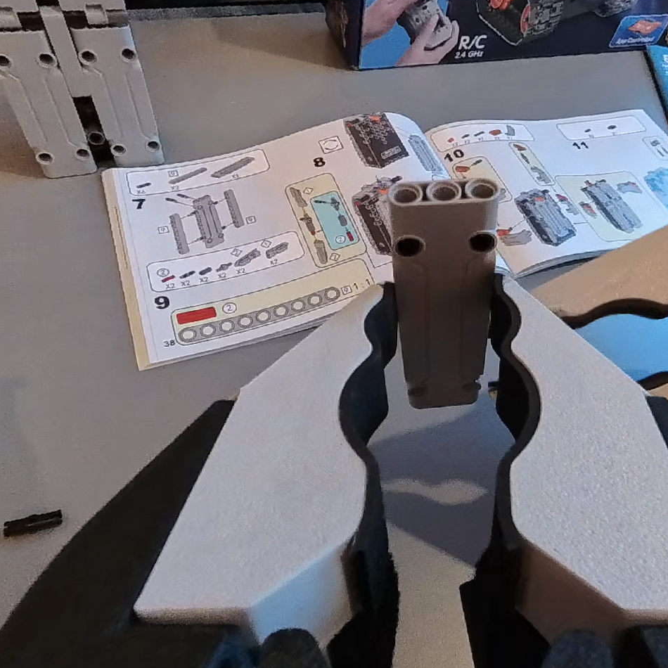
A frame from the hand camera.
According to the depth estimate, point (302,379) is 102 millimeters from the camera.
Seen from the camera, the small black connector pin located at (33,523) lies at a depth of 216 millimeters.
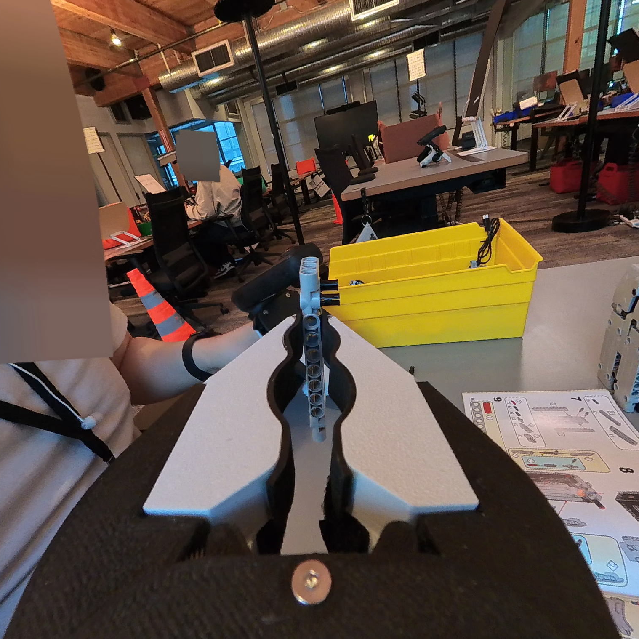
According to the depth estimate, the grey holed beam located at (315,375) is 147 millimeters from the camera.
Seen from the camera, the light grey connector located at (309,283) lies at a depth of 133 millimeters.
